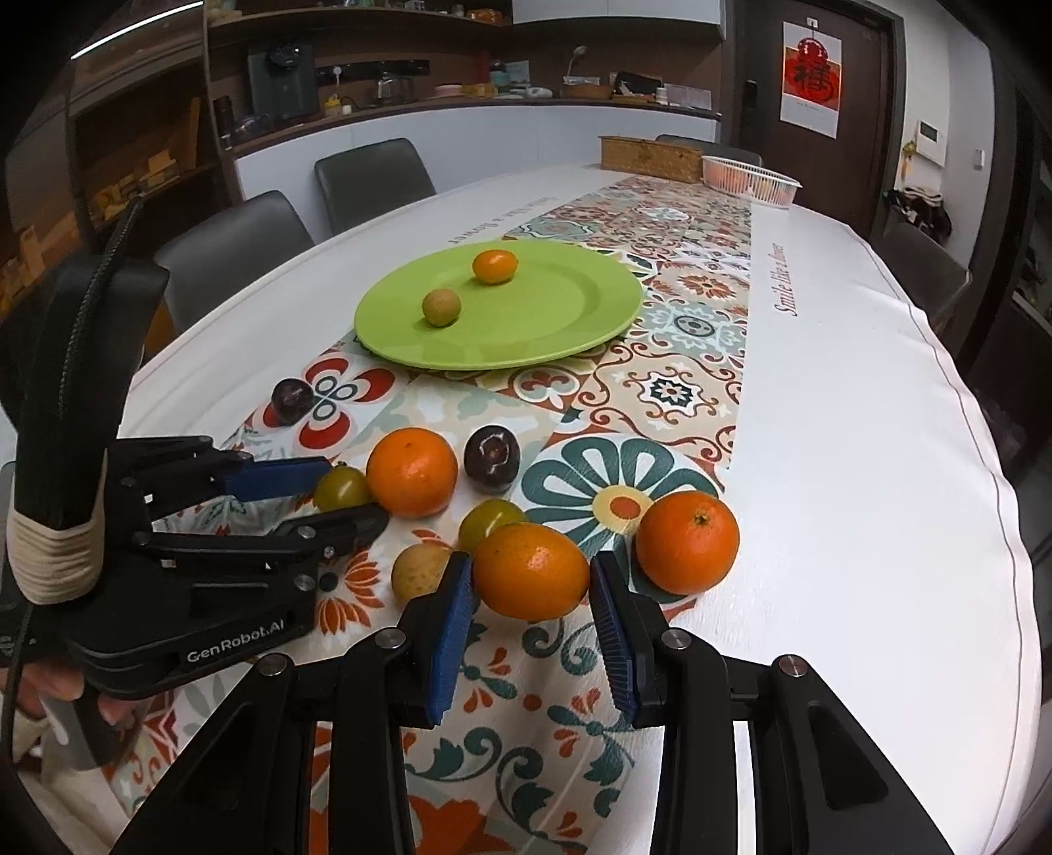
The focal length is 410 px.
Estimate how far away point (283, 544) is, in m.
0.11
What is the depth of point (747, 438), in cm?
20.4
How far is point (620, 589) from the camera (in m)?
0.10
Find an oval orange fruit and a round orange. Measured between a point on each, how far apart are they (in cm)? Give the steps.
Oval orange fruit: at (531, 571), depth ≈ 11.0 cm
Round orange: at (688, 543), depth ≈ 13.2 cm
Difference across the image ≈ 5.4 cm
Depth difference = 13.2 - 11.0 = 2.2 cm
Straight-line distance = sqrt(difference across the image^2 + depth difference^2) = sqrt(5.4^2 + 2.2^2) = 5.8 cm
